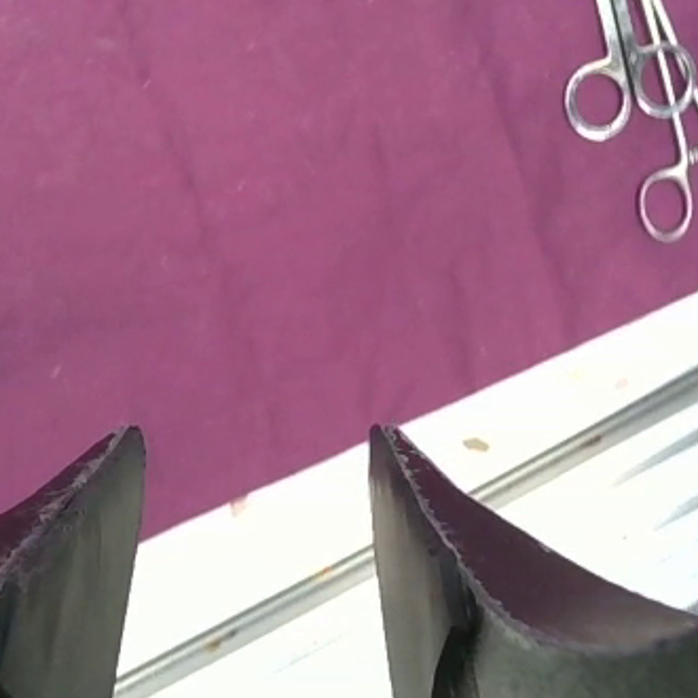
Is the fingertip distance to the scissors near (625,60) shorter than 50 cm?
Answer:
Yes.
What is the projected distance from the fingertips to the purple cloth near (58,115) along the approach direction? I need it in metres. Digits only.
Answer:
0.153
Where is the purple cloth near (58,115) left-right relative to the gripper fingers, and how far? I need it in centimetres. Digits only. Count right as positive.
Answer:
-7.4
